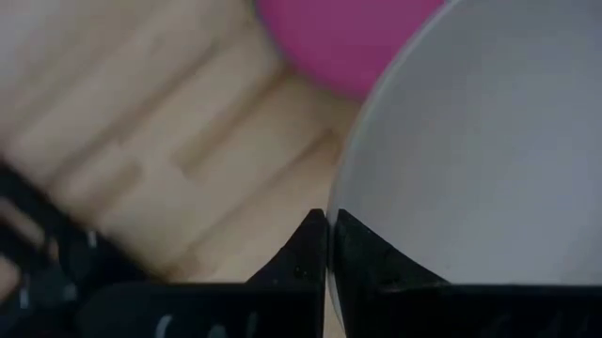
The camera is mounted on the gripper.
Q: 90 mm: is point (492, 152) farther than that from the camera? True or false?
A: true
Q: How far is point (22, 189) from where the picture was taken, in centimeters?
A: 31.2
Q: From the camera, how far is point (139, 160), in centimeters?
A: 32.8
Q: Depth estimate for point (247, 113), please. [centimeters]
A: 32.8
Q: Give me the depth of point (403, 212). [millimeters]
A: 131
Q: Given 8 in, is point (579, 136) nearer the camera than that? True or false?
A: true
